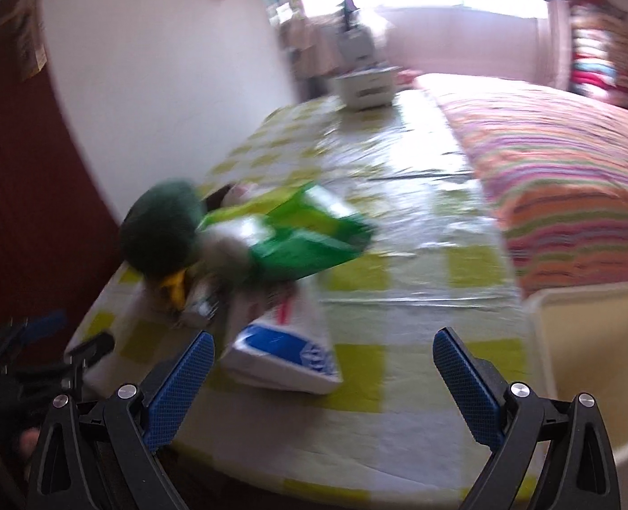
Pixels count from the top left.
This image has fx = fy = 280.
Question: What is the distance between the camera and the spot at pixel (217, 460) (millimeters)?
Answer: 159

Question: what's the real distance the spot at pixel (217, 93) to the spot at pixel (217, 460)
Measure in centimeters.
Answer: 109

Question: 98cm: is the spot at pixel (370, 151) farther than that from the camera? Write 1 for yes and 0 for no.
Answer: 0

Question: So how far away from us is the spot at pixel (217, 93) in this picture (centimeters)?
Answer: 87

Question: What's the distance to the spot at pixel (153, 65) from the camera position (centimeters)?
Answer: 57

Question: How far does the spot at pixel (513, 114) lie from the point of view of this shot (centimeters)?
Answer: 55

